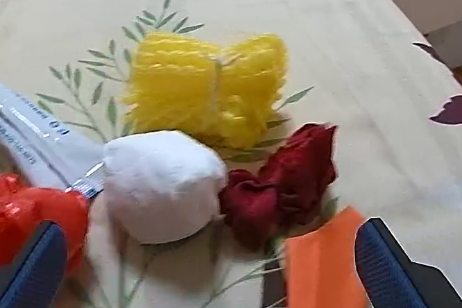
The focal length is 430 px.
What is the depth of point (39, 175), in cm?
18.1
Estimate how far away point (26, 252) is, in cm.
9.4
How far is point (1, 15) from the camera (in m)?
0.33
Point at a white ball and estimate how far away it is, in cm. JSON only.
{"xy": [162, 181], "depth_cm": 14.7}
